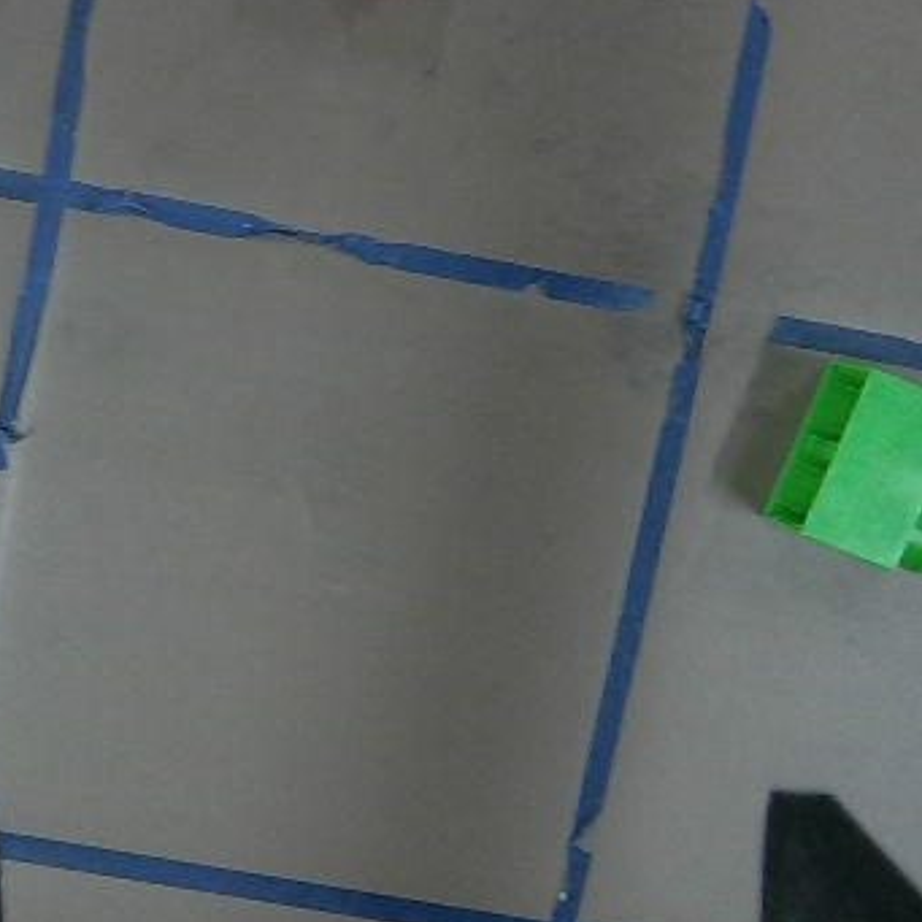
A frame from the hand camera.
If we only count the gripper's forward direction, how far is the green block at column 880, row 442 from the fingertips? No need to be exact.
27 centimeters
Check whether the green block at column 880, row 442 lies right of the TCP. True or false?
True
